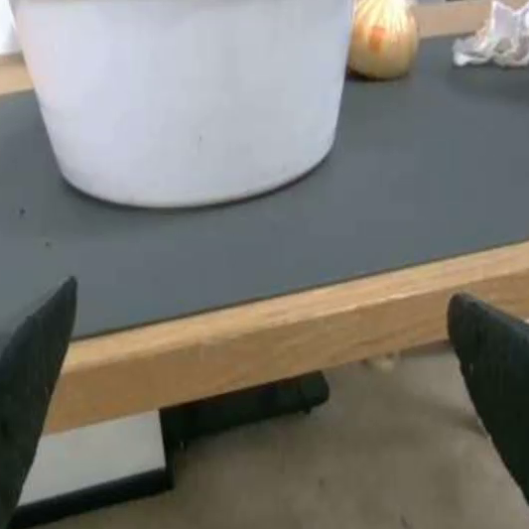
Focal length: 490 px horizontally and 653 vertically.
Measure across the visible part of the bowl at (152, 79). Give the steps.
True span ≈ 18.3 cm
Opposite edges: (31, 79), (343, 79)
Apparent span = 343 - 31 = 312 px
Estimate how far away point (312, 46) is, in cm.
26.3
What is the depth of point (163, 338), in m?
0.205
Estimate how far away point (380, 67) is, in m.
0.447
